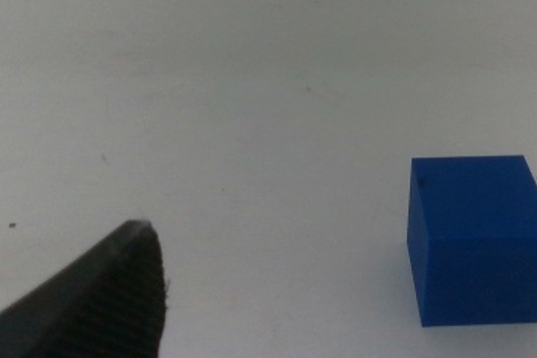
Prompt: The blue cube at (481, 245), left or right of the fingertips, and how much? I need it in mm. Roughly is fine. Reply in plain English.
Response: About 48mm right, I think.

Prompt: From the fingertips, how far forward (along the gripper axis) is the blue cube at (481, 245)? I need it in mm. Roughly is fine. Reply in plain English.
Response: 122mm.

